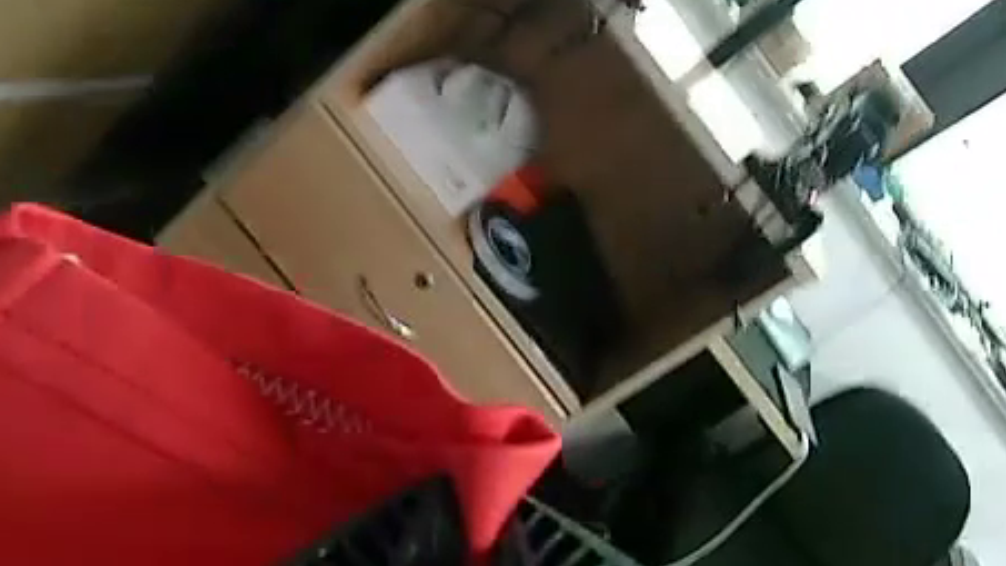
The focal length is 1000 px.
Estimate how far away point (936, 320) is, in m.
2.089
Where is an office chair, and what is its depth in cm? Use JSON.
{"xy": [864, 498], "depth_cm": 193.5}
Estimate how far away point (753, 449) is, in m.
1.900
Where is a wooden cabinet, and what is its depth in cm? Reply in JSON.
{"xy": [531, 120], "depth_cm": 134.4}
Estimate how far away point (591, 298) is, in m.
1.410
